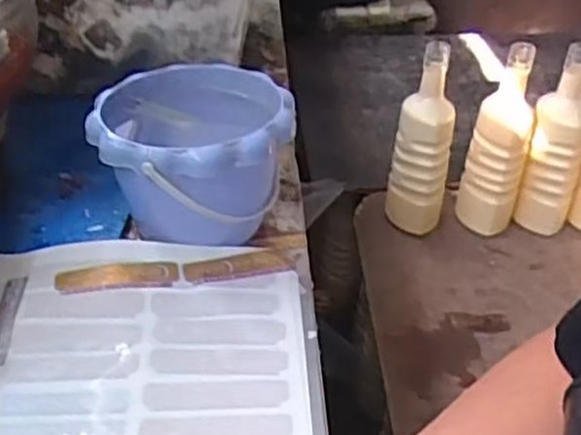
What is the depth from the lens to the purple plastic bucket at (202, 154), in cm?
59.4
